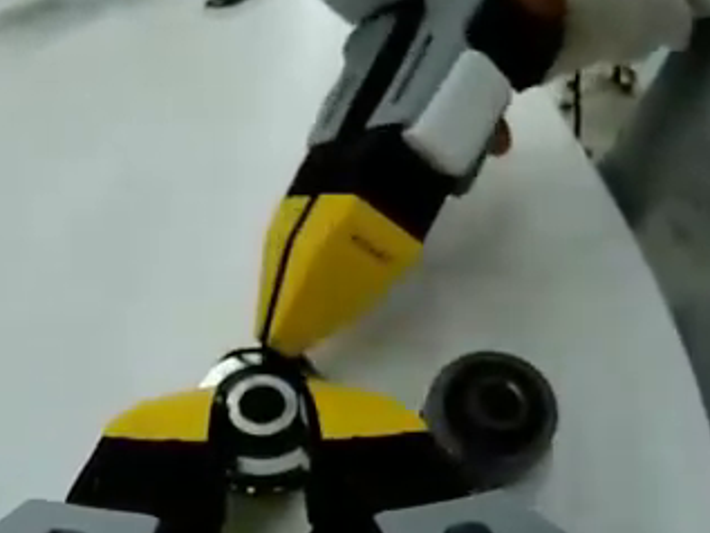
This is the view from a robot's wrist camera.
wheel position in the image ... x=265, y=406
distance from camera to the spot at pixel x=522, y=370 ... 14 centimeters
